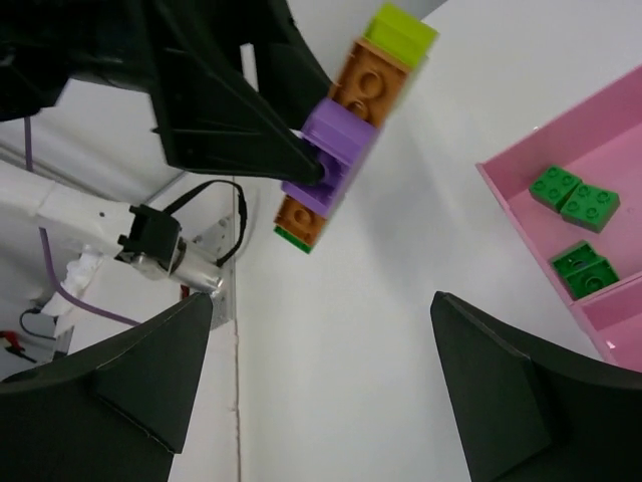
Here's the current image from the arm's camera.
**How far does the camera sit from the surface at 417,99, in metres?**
around 0.54 m

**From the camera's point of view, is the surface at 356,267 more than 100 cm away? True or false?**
false

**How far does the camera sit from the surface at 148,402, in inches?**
around 4 in

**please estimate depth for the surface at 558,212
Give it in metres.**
around 0.36 m

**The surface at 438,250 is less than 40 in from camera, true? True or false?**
true

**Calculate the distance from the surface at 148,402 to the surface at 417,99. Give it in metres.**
around 0.53 m

